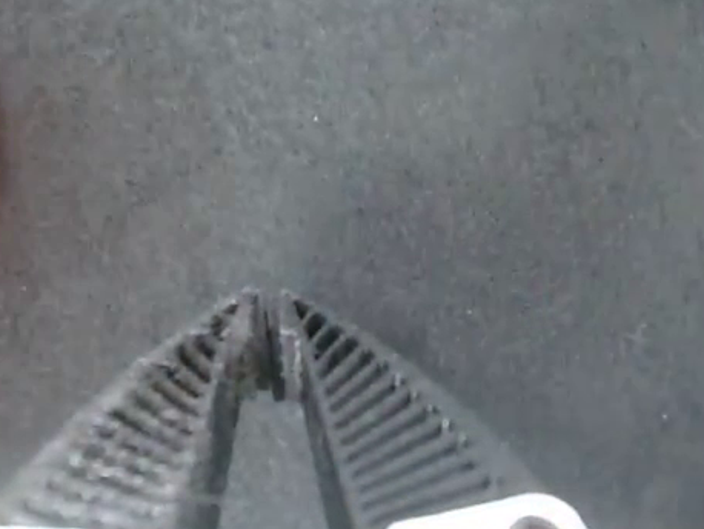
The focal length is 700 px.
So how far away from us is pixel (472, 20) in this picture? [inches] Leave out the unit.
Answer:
6
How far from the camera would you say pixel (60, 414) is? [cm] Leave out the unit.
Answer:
14
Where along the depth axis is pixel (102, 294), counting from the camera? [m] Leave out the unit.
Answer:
0.14
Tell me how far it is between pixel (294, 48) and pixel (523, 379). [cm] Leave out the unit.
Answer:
8
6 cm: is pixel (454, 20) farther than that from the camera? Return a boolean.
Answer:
True
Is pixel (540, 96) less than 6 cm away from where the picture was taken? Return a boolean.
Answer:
False
